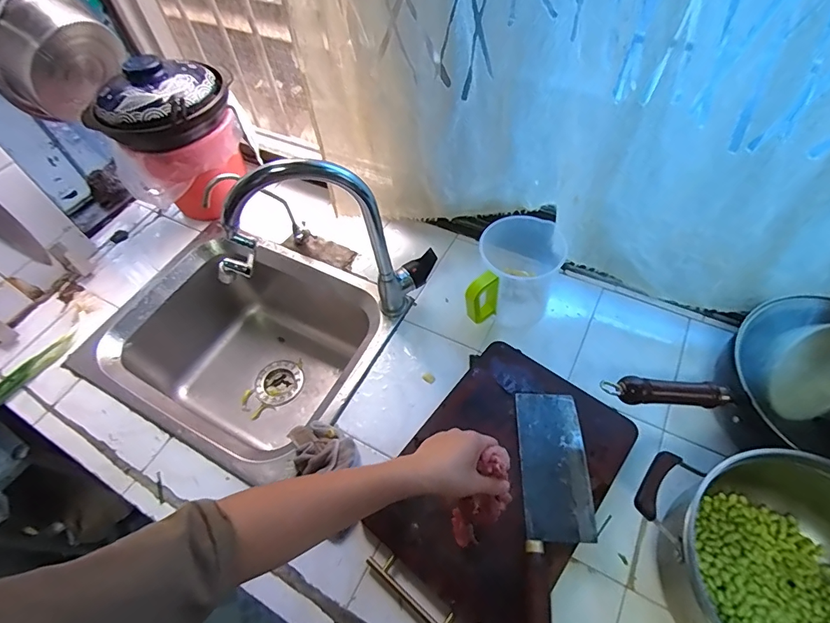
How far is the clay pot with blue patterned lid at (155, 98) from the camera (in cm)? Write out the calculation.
Endpoints: (86, 108), (227, 107)
True size ≈ 25.0 cm
Size in pixels = √((227 - 86)² + (108 - 107)²) = 141 px
Focal length ≈ 440 px
Distance from the camera = focal length × true size / size in pixels = 440 × 25.0 / 141 = 78.0 cm
